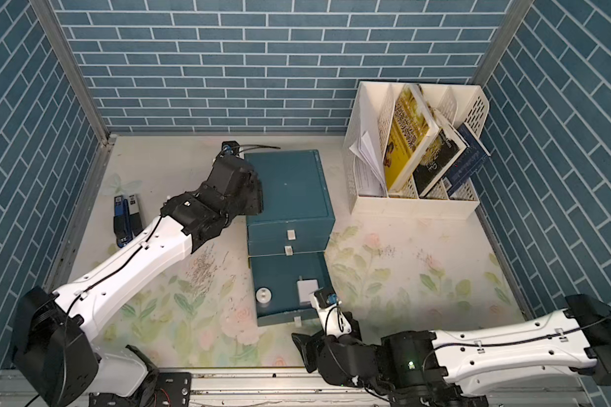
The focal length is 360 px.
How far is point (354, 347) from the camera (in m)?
0.531
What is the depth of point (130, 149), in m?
1.218
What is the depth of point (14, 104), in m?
0.826
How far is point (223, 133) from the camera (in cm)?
127.9
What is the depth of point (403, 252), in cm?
96.6
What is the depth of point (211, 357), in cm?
80.0
